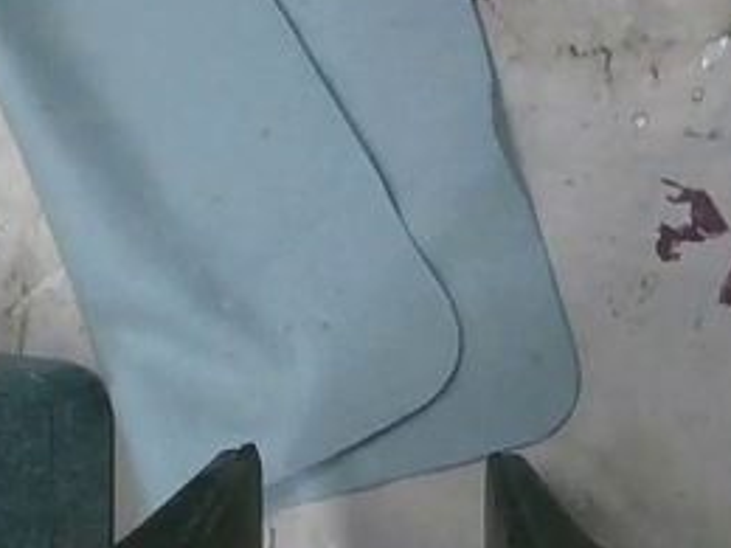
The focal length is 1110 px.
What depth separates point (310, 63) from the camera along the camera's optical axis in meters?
0.168

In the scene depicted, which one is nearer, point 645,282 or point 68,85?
point 645,282

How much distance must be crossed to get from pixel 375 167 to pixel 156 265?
0.040 metres

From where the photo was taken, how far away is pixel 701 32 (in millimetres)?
144

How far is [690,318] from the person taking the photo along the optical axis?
0.143 metres

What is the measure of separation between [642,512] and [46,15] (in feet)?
0.407

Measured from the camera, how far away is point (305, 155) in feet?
0.550

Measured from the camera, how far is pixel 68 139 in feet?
0.605

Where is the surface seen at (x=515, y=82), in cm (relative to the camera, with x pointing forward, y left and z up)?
(15.4, -2.1, 2.6)

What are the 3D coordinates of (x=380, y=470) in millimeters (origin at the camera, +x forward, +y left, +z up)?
(162, -2, -29)

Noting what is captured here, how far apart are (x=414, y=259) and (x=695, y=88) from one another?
45 millimetres

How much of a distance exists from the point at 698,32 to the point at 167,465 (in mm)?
103

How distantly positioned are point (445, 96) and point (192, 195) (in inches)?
1.74

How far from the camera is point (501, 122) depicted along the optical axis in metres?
0.155

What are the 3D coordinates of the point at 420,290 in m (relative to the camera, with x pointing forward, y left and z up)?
(0.159, -0.008, -0.003)

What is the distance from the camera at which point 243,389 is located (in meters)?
0.170

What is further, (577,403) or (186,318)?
(186,318)

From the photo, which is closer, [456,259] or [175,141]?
[456,259]

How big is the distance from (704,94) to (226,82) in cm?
7.3

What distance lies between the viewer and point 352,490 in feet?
0.537

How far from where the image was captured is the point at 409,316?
0.160 metres
